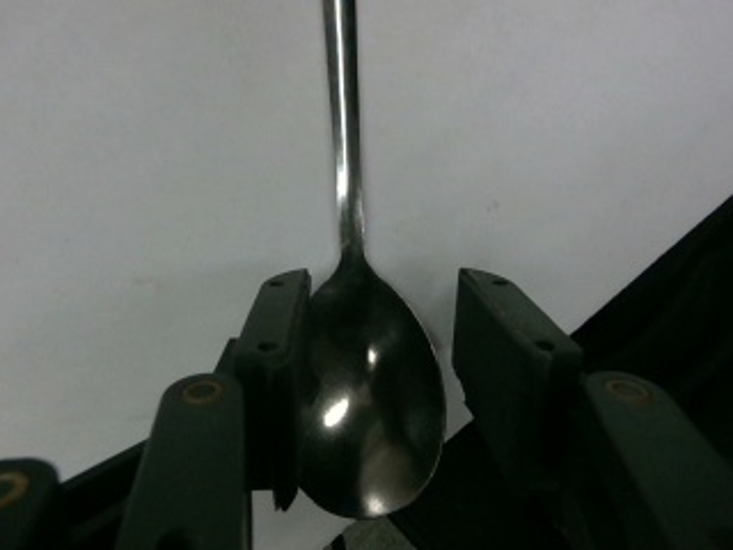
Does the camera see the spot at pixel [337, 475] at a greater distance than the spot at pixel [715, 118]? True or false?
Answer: False
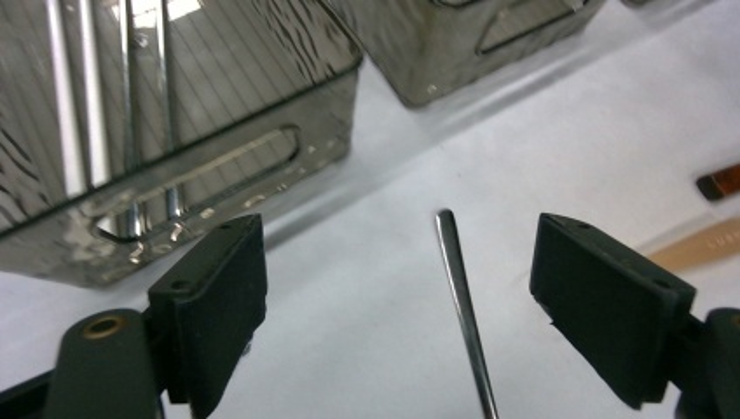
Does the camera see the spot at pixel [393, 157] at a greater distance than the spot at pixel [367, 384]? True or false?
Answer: True
